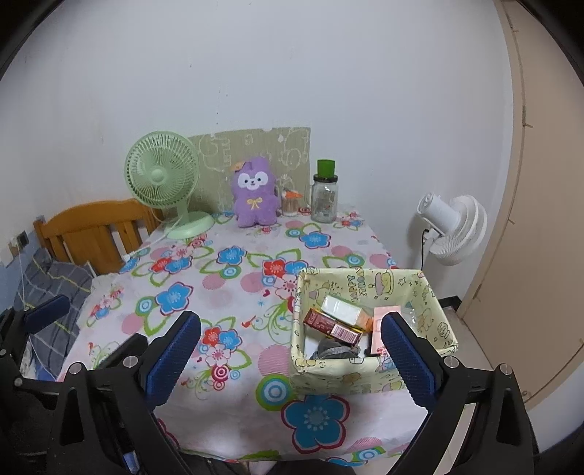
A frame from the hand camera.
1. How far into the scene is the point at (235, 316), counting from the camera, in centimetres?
around 37.3 centimetres
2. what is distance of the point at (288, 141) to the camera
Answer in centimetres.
around 67.1 centimetres
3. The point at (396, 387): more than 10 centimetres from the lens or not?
yes
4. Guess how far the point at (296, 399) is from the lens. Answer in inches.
around 9.7 inches
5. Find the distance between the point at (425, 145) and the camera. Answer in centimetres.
around 68.0 centimetres
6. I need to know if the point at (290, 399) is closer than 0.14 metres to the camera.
no
